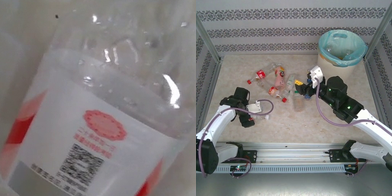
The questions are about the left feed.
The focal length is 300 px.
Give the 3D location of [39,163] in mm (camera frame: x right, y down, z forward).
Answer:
(-20, 22, 100)

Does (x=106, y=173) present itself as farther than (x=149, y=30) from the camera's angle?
No

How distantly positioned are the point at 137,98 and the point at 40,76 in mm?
33

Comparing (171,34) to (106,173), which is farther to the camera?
(171,34)

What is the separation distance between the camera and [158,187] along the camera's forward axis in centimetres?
15.7

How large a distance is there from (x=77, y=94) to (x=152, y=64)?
3.6cm

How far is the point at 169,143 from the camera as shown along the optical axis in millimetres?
96

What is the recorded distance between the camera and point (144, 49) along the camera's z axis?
12.1cm

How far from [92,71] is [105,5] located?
60 millimetres

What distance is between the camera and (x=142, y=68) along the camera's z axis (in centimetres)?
10.8

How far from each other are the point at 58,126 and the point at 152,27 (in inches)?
2.81

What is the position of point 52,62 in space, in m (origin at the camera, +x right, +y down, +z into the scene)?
(-0.015, -0.011, 0.099)

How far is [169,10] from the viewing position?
139 millimetres

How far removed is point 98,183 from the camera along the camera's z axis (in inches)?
3.83

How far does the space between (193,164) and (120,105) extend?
79 millimetres

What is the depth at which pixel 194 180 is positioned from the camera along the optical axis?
0.501 ft

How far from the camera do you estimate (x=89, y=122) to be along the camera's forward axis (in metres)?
0.094

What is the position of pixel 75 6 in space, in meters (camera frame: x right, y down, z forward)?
(-0.011, -0.043, 0.148)

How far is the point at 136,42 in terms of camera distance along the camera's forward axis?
122 mm

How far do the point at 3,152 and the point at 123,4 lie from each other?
3.32 inches

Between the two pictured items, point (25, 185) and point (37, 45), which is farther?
point (37, 45)
